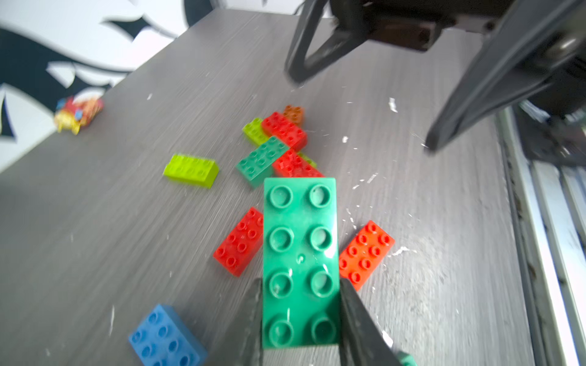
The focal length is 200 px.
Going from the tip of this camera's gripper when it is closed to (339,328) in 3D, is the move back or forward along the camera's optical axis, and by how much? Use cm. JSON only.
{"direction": "back", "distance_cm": 1.8}

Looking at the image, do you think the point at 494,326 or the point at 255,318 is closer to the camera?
the point at 255,318

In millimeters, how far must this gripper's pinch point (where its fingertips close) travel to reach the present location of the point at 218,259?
144

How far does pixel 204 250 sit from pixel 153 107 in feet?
0.992

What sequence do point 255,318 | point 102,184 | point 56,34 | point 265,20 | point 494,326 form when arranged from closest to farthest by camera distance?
point 255,318 < point 494,326 < point 102,184 < point 56,34 < point 265,20

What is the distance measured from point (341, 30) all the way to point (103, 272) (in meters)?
0.330

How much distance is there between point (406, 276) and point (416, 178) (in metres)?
0.122

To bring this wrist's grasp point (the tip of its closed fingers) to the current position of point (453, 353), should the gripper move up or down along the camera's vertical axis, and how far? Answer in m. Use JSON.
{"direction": "down", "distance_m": 0.094}

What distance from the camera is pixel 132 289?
21.7 cm

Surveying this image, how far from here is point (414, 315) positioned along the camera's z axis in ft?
0.635

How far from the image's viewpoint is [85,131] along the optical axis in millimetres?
362

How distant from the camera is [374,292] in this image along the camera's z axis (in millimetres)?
206

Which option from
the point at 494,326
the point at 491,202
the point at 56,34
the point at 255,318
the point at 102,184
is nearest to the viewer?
the point at 255,318

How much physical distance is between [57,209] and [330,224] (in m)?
0.390

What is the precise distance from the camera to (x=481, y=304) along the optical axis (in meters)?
0.196

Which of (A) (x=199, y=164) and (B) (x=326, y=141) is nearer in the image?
(A) (x=199, y=164)

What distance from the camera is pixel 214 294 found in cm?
21.1

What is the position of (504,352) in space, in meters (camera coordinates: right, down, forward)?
(0.178, 0.143, 0.177)

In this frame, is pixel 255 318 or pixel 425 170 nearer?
pixel 255 318

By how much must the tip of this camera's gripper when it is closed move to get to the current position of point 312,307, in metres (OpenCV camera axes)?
(0.005, -0.003, -0.017)

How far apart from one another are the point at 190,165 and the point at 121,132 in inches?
7.45

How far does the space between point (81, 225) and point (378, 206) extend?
37.8 cm

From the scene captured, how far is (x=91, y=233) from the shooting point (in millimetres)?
255

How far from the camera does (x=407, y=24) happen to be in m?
0.130

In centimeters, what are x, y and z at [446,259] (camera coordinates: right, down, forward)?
(15.8, 8.4, 21.8)

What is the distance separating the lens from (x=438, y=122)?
0.091 m

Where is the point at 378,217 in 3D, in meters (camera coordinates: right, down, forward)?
(0.097, 0.047, 0.247)
